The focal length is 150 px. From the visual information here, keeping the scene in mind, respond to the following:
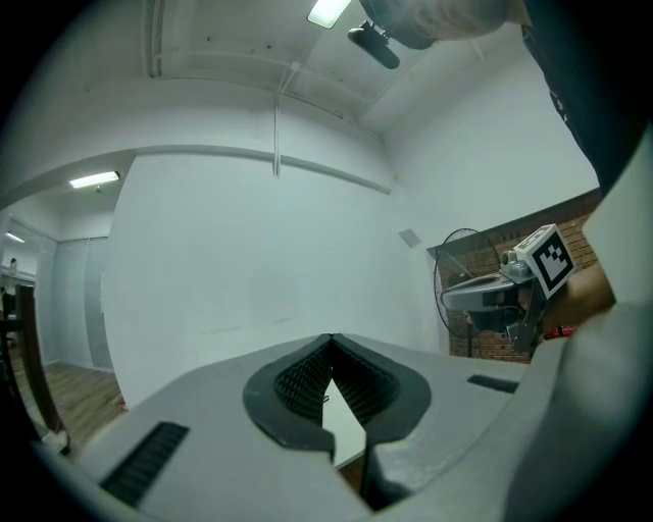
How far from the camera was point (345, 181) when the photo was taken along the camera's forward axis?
130.6cm

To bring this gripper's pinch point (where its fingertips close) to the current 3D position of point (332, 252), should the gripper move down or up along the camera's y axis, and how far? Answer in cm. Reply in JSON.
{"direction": "up", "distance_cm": 9.8}

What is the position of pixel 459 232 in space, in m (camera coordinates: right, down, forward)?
(1.240, -0.242, 1.176)

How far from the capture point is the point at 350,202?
4.159ft

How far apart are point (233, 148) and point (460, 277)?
2.035 meters

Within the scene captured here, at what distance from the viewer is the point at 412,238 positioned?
1468 mm

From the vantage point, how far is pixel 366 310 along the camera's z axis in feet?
3.589

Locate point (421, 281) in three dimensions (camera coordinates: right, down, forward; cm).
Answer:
(98.0, 24.1, 144.4)

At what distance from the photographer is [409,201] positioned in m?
1.556

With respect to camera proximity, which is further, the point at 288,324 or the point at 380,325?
the point at 380,325

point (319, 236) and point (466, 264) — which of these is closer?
point (319, 236)

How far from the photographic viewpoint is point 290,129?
1071 mm

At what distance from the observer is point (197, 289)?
2.024 ft

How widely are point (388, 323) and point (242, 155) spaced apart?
66.43 inches

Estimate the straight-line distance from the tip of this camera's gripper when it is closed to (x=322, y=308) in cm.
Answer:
85.8

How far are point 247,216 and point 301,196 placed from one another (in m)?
0.406

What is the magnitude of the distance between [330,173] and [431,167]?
3.694 feet

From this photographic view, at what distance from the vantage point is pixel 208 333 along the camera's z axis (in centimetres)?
59.5

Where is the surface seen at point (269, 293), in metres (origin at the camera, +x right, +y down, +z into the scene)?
(-0.311, 0.187, 0.796)

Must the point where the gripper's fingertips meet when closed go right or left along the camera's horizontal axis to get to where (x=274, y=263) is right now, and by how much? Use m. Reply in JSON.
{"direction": "left", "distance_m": 0.304}

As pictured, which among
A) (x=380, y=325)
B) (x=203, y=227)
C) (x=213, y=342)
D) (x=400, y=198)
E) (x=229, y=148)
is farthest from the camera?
(x=400, y=198)

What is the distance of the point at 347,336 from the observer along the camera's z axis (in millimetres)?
102

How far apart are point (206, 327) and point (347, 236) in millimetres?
1059

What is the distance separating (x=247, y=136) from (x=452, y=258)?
2094 millimetres

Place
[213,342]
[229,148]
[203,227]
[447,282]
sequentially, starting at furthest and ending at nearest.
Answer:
[447,282], [229,148], [203,227], [213,342]

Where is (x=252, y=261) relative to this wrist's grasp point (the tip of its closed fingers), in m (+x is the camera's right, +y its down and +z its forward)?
(-0.413, -0.038, 0.677)

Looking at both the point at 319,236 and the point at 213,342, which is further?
the point at 319,236
